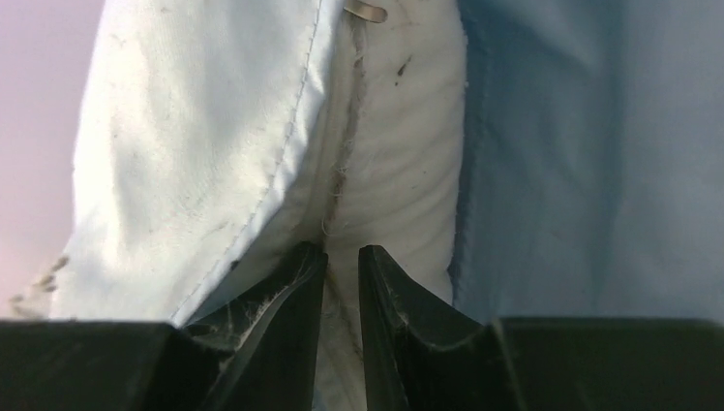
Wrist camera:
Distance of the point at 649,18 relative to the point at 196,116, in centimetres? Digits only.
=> 14.2
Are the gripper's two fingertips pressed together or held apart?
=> The two fingertips are held apart, with a gap between them.
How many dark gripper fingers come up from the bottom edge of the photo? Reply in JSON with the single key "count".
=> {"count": 2}
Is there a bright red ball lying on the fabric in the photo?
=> No, there is no bright red ball in the photo.
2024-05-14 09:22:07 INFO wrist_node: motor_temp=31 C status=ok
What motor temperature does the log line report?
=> The log line reports a motor temperature of 31 C.
